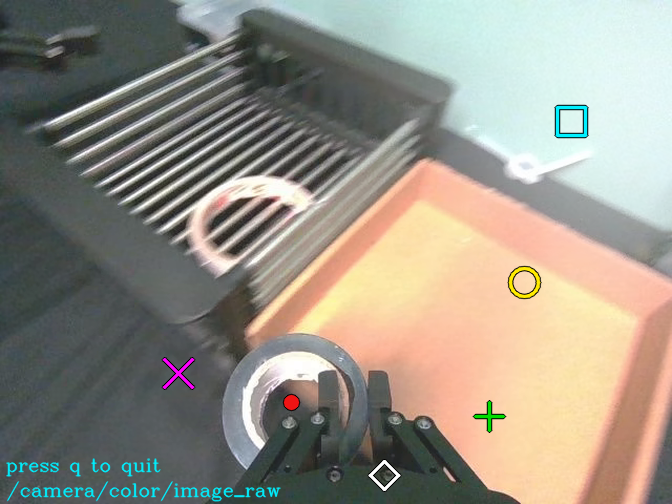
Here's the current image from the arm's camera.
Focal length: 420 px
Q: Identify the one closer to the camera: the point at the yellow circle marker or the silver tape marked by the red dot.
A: the silver tape marked by the red dot
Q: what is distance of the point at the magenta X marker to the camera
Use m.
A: 0.256 m
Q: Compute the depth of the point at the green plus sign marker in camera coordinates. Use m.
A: 0.246 m
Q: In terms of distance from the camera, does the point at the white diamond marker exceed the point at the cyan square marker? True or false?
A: false
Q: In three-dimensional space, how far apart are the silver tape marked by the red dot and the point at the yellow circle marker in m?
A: 0.190 m
